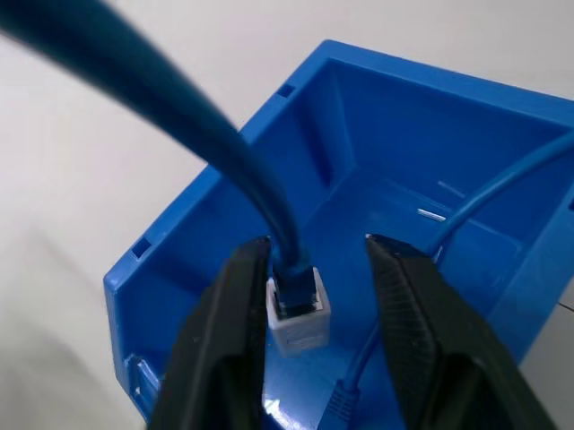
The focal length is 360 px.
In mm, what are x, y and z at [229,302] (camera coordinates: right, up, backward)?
(-10, -17, -67)

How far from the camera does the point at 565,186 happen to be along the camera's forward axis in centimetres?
12.2

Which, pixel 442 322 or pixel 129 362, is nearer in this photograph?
pixel 442 322

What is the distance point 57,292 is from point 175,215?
0.174 metres

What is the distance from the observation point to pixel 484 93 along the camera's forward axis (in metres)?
0.121

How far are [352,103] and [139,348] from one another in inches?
5.68

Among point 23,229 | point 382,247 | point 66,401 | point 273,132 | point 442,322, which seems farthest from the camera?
point 23,229

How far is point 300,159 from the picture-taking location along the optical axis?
175 millimetres

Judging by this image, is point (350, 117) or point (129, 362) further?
point (350, 117)

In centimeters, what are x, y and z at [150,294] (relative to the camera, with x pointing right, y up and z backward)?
(-5.3, -3.2, -14.3)

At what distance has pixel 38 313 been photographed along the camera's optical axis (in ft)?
0.814

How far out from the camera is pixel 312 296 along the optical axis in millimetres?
99

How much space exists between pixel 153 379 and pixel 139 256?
46 mm

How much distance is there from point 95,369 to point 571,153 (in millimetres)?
257

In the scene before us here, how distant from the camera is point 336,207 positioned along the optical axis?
201 mm

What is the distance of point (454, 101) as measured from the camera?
0.419 ft

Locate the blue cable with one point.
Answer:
[170, 107]

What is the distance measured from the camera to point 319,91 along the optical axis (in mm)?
161
